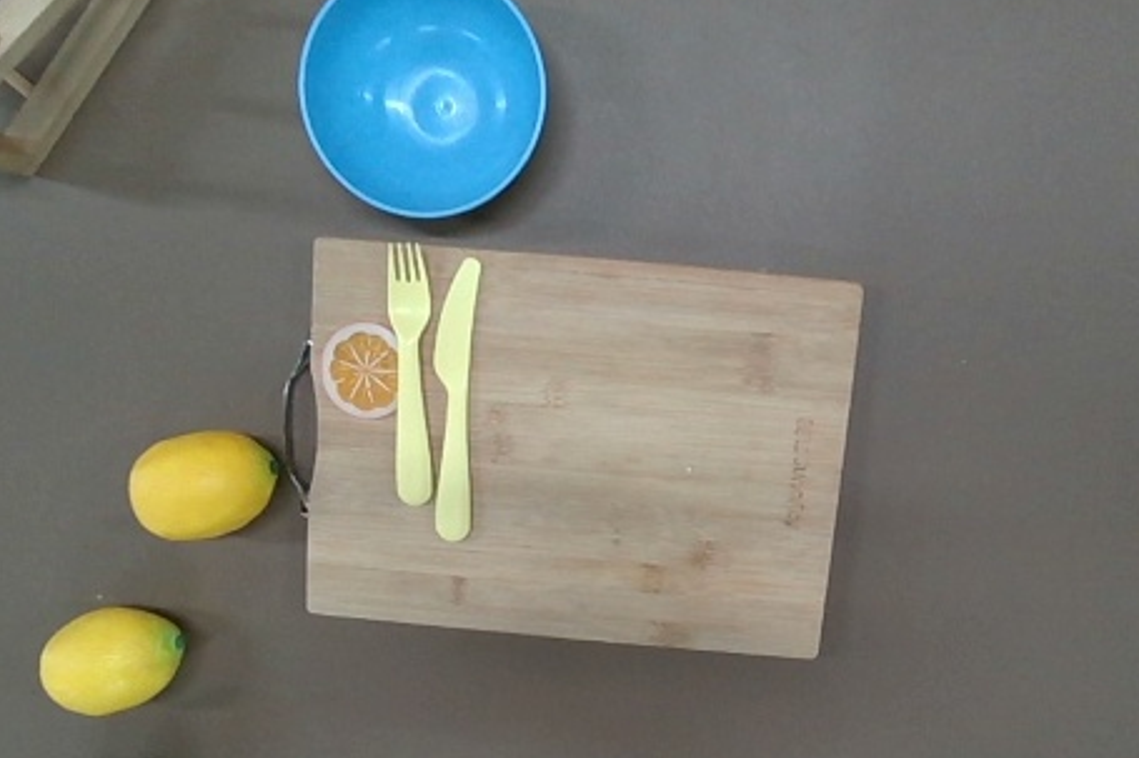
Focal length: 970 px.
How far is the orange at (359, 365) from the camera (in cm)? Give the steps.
Real size: about 5.6 cm
Edges: (359, 323), (359, 416)
Size in the image = 416 - 323 = 93 px
Depth = focal length * real size / size in the image = 970 * 5.6 / 93 = 58.4 cm
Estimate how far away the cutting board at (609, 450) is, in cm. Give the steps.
Real size: about 32.1 cm
Edges: (319, 425), (840, 471)
Size in the image = sqrt((840 - 319)^2 + (471 - 425)^2) = 523 px
Depth = focal length * real size / size in the image = 970 * 32.1 / 523 = 59.5 cm
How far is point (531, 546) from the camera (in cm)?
60.9
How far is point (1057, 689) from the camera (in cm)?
63.2
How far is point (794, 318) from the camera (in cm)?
58.0
